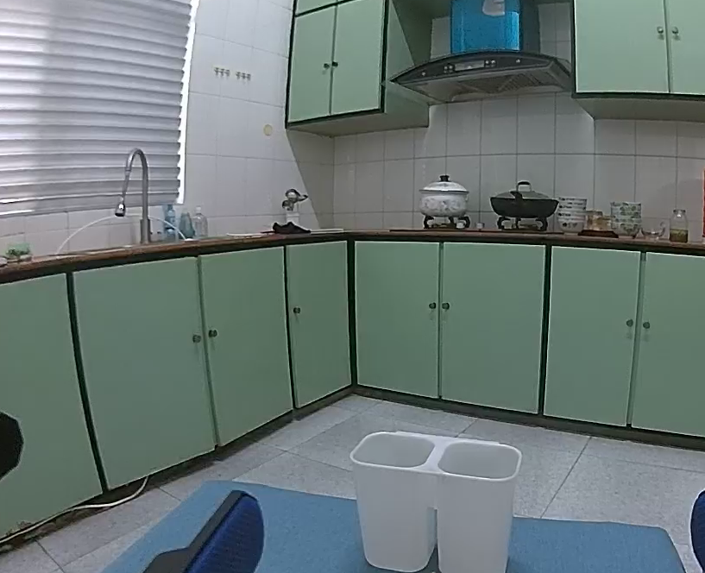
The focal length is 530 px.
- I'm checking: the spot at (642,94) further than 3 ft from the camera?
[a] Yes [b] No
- [a]
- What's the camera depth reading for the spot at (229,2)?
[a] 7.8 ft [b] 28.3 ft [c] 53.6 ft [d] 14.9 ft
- [a]
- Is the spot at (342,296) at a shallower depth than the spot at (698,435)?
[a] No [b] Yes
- [a]
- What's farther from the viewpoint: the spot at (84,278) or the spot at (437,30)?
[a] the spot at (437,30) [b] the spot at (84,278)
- [a]
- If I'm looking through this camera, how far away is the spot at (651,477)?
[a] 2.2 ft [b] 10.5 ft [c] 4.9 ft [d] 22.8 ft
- [c]
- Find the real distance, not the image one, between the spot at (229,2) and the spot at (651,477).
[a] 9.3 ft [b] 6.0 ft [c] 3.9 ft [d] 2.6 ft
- [a]
